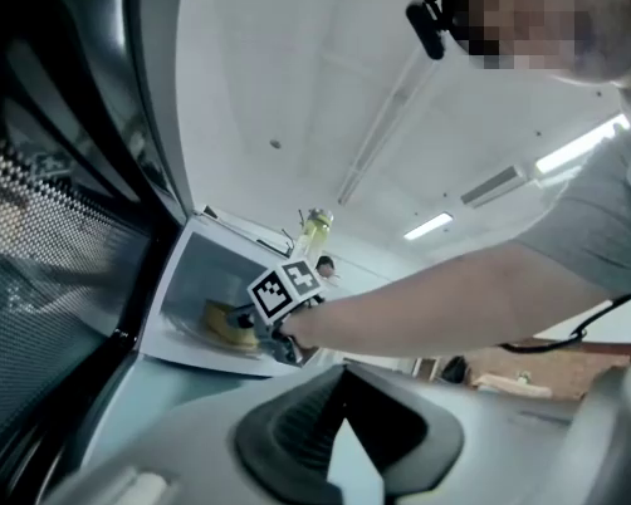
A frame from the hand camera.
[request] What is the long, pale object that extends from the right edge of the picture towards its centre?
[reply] It is a person's arm.
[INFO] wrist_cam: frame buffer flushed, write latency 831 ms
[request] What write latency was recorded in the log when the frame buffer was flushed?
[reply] 831 ms
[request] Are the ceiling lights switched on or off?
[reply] The ceiling lights are switched on.
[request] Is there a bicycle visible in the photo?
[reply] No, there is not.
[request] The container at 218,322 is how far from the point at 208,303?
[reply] Around 0.08 m, point to point.
